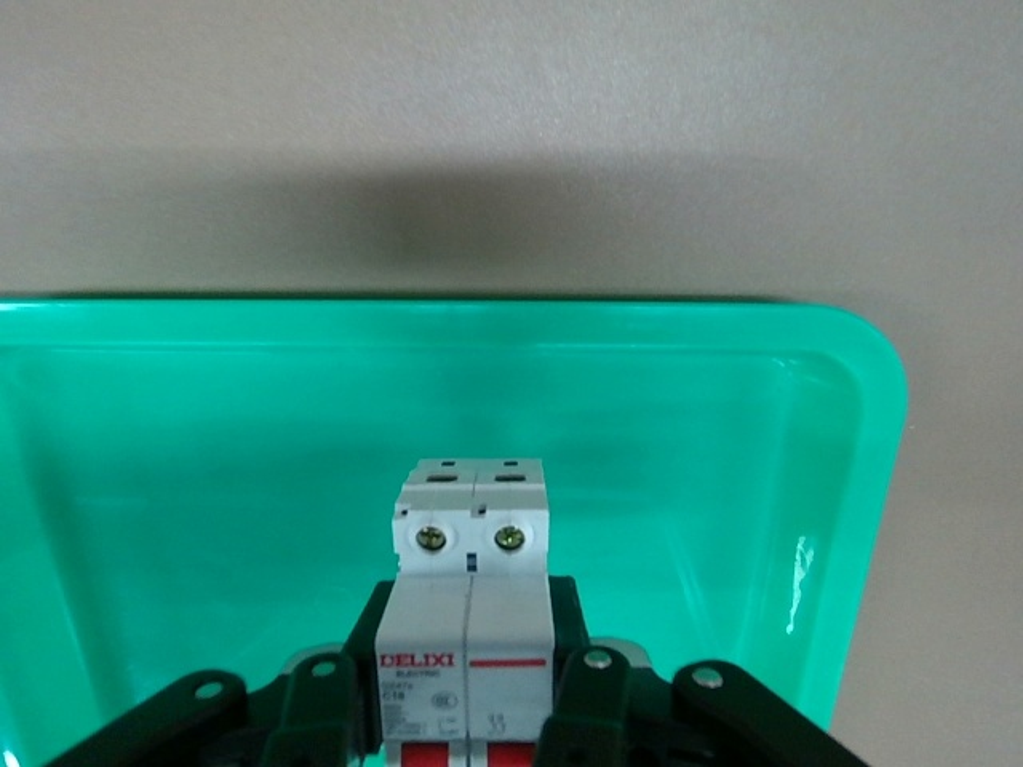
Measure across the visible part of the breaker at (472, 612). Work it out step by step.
True size ≈ 3.6 cm
Edge pixels: (384, 612), (550, 612)
Size in the image = 550 − 384 = 166 px
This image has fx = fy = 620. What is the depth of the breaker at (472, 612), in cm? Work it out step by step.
Distance = focal length × true size / size in the image = 620 × 3.6 / 166 = 13.4 cm
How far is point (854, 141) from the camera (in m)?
0.19
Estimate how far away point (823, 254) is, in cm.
20.5
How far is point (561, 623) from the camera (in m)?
0.13
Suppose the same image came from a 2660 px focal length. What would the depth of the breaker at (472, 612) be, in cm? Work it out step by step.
Distance = focal length × true size / size in the image = 2660 × 3.6 / 166 = 57.7 cm
